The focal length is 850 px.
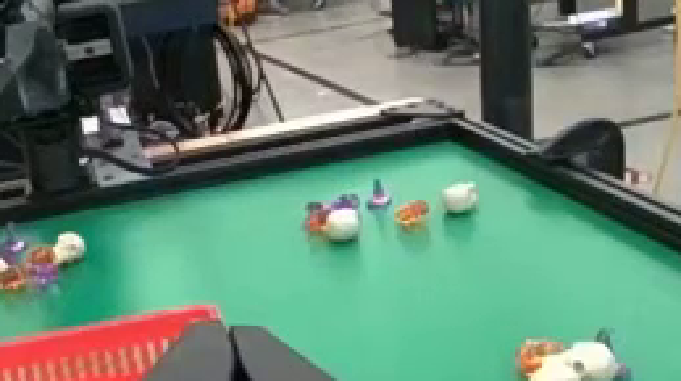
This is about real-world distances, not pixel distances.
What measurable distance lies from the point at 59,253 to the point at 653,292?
382 mm

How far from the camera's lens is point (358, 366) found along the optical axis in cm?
44.5

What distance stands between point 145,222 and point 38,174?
122 millimetres

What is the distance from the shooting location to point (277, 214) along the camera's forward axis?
0.64 metres

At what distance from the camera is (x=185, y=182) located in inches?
28.30

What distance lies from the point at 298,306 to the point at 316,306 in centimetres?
1.1

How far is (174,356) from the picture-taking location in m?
0.09

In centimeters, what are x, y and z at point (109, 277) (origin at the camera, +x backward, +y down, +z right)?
(-56.0, 5.9, -15.7)

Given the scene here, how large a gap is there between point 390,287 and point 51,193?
32.7 cm

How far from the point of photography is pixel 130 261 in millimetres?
580

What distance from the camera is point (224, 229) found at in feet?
2.04

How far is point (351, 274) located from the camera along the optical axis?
54.1 cm

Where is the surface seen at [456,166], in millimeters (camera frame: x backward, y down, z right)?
(-709, -18, 87)

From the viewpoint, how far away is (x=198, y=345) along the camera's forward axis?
0.10 m

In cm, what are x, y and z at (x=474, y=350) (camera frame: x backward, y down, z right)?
(-45.0, 8.1, 6.5)

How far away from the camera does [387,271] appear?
0.54 m
